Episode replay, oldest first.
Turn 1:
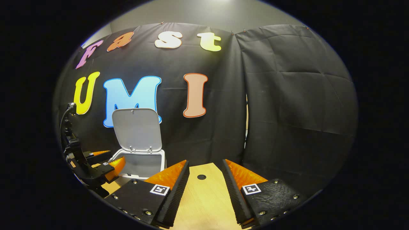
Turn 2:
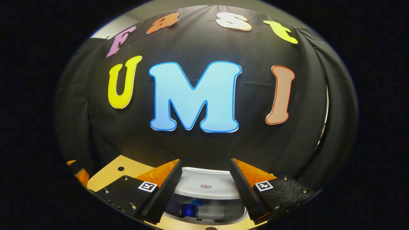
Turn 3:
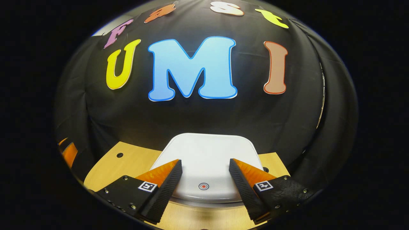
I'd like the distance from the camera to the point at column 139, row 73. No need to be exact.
Roughly 33cm.
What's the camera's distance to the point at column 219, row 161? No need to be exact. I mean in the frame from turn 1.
Close to 72cm.
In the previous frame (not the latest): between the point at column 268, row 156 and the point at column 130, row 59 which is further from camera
The point at column 268, row 156, I'd say.
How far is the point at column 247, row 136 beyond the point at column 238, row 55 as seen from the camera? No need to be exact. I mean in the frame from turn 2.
Just about 9cm.
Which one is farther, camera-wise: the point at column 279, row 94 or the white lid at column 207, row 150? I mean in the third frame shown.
Probably the point at column 279, row 94.
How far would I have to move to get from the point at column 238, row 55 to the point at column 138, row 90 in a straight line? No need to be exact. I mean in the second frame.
They're about 43cm apart.
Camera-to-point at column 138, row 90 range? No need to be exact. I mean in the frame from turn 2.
The point at column 138, row 90 sits about 35cm away.
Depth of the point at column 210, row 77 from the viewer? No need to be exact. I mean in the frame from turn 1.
Maybe 62cm.
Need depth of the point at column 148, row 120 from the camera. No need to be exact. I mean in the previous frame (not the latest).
Estimated at 38cm.
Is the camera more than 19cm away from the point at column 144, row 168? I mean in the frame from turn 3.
yes
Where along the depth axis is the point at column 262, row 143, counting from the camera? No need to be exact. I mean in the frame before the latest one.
I'd say 41cm.
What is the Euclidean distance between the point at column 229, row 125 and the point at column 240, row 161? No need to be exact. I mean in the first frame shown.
approx 34cm
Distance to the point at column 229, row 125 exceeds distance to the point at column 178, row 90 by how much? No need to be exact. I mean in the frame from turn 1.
15cm farther.
